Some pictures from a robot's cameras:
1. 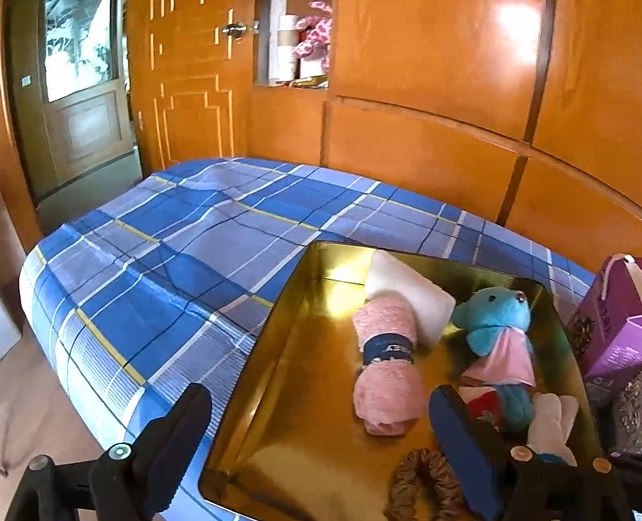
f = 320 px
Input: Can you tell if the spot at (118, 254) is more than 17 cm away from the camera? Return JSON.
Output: {"answer": true}
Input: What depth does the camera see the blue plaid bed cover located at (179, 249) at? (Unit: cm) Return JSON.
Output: {"answer_cm": 40.1}
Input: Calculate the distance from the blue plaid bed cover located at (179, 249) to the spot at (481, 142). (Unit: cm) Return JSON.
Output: {"answer_cm": 51.9}
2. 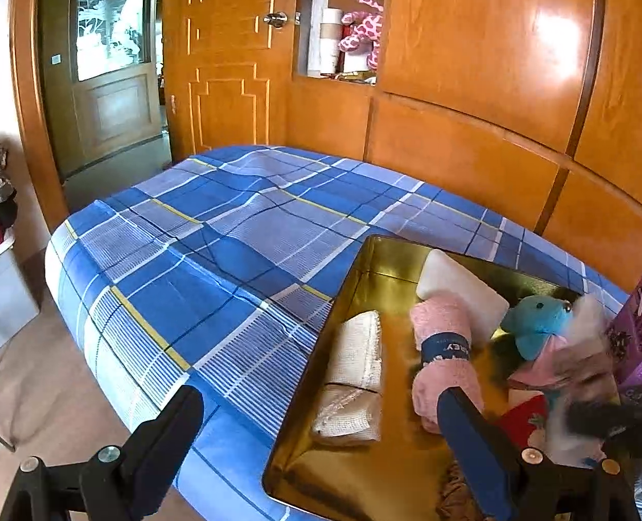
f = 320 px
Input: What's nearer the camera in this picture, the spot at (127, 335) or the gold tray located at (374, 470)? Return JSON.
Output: {"answer": "gold tray located at (374, 470)"}
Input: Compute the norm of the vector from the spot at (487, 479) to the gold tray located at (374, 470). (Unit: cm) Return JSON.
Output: {"answer_cm": 15.3}
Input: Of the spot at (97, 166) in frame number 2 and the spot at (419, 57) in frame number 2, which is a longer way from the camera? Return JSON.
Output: {"answer": "spot at (97, 166) in frame number 2"}
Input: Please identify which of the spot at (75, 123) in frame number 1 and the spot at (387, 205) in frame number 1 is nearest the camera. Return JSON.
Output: {"answer": "spot at (387, 205) in frame number 1"}
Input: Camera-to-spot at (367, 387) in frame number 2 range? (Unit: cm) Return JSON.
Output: {"answer_cm": 20.9}
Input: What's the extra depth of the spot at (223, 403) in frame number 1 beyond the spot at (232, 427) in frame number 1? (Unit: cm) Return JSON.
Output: {"answer_cm": 3.8}
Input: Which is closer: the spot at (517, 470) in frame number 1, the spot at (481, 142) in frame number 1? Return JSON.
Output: {"answer": "spot at (517, 470) in frame number 1"}
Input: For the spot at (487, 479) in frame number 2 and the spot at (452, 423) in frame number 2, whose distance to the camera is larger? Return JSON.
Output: {"answer": "spot at (452, 423) in frame number 2"}
